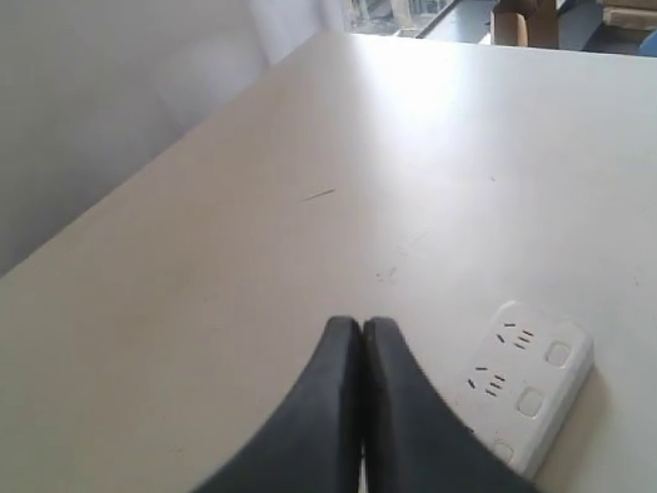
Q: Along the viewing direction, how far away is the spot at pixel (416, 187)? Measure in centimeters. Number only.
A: 60.0
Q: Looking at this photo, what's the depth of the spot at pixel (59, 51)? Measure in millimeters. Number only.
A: 673
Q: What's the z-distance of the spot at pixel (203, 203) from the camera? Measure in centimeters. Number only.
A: 66.4
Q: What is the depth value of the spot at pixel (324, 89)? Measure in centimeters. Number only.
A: 79.9
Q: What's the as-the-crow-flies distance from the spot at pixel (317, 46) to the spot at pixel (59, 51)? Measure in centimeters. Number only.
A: 36.6
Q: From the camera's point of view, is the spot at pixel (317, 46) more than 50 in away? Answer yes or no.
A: no
